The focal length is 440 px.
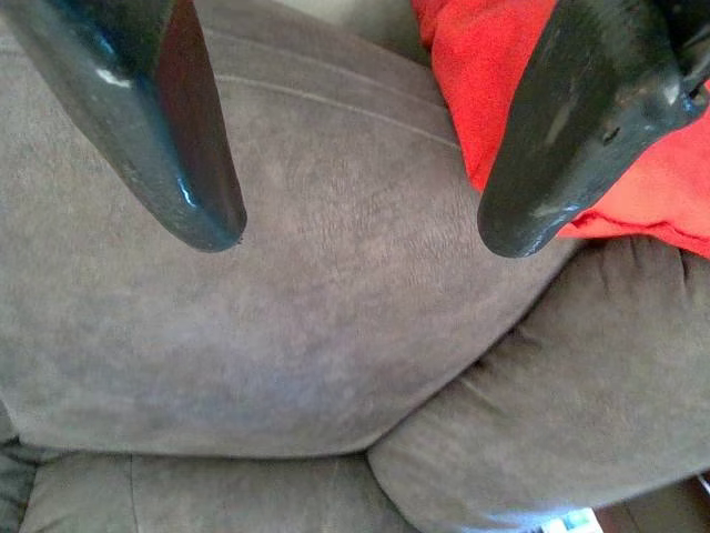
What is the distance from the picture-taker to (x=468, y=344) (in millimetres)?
463

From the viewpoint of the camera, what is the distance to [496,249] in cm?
10.2

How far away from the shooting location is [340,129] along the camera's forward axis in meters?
0.312

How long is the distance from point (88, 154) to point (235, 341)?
0.615 ft

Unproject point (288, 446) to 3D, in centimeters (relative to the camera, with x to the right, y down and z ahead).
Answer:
(-9.4, 24.8, 59.4)

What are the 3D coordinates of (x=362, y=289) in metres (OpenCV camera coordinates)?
(0.004, 0.021, 0.367)

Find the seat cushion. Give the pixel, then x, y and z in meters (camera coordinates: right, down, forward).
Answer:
(277, 323), at (-0.069, 0.051, 0.376)

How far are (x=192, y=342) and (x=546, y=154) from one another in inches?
14.32

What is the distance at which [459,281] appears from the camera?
0.389 metres

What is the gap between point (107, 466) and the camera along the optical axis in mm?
557

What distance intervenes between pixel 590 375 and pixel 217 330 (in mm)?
337

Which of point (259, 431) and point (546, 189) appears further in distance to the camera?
point (259, 431)

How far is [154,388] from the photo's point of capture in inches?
16.80

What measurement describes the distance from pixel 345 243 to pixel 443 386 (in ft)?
0.947

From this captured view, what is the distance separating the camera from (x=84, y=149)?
0.269 m

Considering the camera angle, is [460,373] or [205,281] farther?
[460,373]

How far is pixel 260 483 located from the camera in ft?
1.977

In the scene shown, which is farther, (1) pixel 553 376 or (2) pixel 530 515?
(2) pixel 530 515
